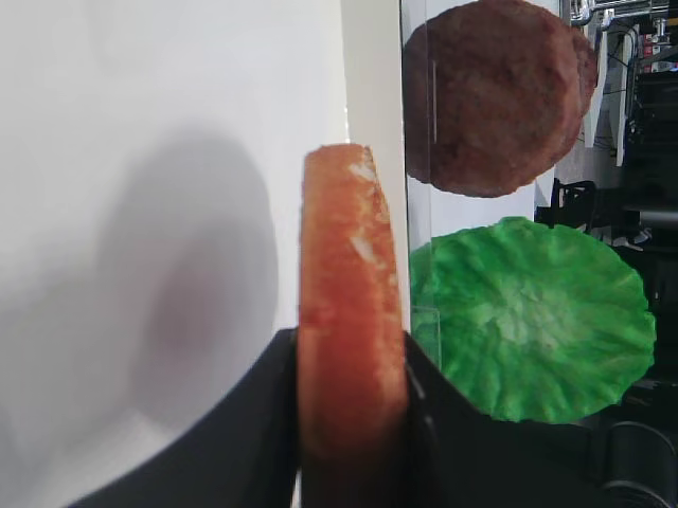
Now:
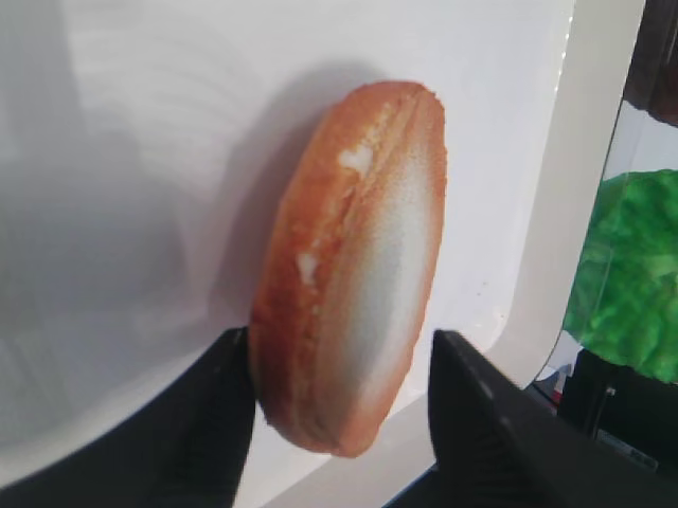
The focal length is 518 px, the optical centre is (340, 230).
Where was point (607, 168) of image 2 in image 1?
[412, 239]
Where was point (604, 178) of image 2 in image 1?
[411, 249]
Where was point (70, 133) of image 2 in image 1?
out of view
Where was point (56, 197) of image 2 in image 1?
out of view
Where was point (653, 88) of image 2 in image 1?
[430, 164]
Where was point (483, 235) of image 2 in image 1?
hidden
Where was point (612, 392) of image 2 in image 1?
hidden
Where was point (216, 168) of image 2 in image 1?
out of view
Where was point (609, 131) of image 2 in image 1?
[403, 207]
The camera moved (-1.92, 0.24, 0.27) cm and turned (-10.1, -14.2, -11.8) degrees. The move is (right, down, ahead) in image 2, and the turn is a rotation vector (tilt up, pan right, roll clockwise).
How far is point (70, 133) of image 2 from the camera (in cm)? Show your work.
Same point in image 1: out of view, so can't triangulate
Depth by eye ~ 10.1 cm
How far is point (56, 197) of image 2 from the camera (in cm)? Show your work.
Same point in image 1: out of view, so can't triangulate
Depth by eye ~ 10.3 cm
